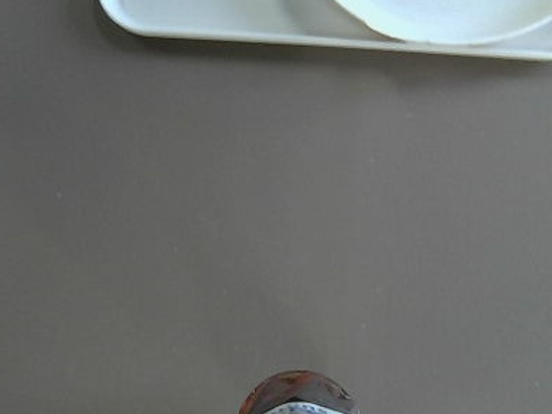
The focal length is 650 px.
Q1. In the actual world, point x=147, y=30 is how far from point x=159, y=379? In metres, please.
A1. The distance separating point x=147, y=30 and point x=159, y=379 is roughly 0.213 m.

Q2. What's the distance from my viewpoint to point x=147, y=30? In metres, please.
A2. Along the camera's viewing axis, point x=147, y=30 is 0.408 m out.

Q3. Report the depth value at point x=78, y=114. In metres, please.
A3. Point x=78, y=114 is at a depth of 0.411 m.

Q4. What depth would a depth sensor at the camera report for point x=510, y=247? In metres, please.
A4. Measured from the camera, point x=510, y=247 is 0.380 m away.

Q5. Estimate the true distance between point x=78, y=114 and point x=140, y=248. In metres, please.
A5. The segment joining point x=78, y=114 and point x=140, y=248 has a length of 0.095 m.

